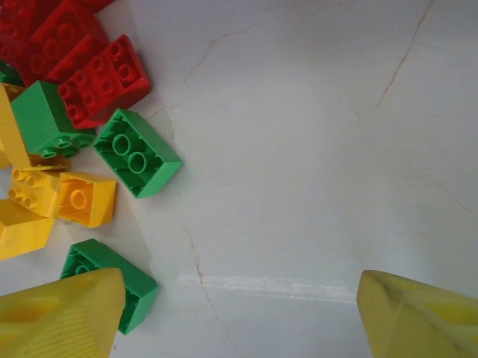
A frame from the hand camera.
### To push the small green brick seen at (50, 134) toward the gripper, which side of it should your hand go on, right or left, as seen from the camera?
left

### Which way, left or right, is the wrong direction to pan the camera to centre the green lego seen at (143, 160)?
right

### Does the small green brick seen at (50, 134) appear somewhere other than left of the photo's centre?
no

